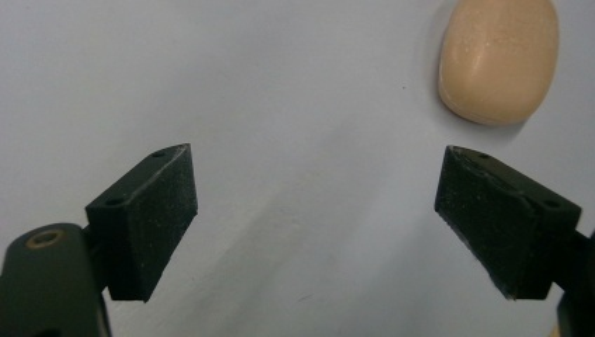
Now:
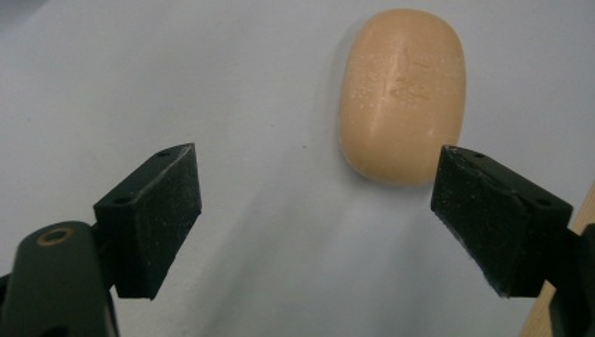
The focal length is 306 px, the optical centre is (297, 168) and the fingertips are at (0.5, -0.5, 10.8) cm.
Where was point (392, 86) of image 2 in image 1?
[494, 36]
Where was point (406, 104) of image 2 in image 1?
[507, 51]
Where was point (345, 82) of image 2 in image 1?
[450, 31]
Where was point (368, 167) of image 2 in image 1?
[467, 101]
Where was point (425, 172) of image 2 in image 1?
[521, 109]
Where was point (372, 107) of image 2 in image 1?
[476, 51]
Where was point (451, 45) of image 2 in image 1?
[548, 9]
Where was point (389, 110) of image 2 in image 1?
[491, 54]
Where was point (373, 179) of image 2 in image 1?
[468, 114]
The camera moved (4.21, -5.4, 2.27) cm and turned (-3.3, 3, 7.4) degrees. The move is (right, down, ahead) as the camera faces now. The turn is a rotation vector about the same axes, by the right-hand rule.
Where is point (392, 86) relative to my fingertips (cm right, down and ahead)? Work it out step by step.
Match in image 1: (494, 36)
Lens distortion: small
With the camera's turn undone = (494, 36) rotated by (3.3, -3, -7.4) degrees = (458, -5)
Parallax in y = -5 - 86 = -91 px
Pixels from centre = -5 - 168 = -173 px
Depth = (focal length * move down - pixels from centre * move ahead) / parallax = (306 * (-5.4) - (-173) * 2.27) / (-91) = (-1652.4 - (-392.71)) / (-91) = -1259.69 / (-91) = 13.8 cm
Right of the camera = (x - centre x) * depth / focal length = (392 - 297) * 13.8 / 306 = 4.3 cm
Down from the camera = (y - centre y) * depth / focal length = (86 - 168) * 13.8 / 306 = -3.7 cm
Offset = (right, down, depth) - fingertips = (4.3, -3.7, 13.8) - (0.5, -0.5, 10.8) = (3.8, -3.2, 3.0) cm
Between the fingers? no
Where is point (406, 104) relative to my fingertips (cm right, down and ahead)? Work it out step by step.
Match in image 1: (507, 51)
Lens distortion: small
With the camera's turn undone = (507, 51) rotated by (3.3, -3, -7.4) degrees = (472, 9)
Parallax in y = 9 - 104 = -95 px
Pixels from centre = 9 - 168 = -159 px
Depth = (focal length * move down - pixels from centre * move ahead) / parallax = (306 * (-5.4) - (-159) * 2.27) / (-95) = (-1652.4 - (-360.93)) / (-95) = -1291.47 / (-95) = 13.6 cm
Right of the camera = (x - centre x) * depth / focal length = (406 - 297) * 13.6 / 306 = 4.8 cm
Down from the camera = (y - centre y) * depth / focal length = (104 - 168) * 13.6 / 306 = -2.8 cm
Offset = (right, down, depth) - fingertips = (4.8, -2.8, 13.6) - (0.5, -0.5, 10.8) = (4.3, -2.3, 2.8) cm
Between the fingers? no
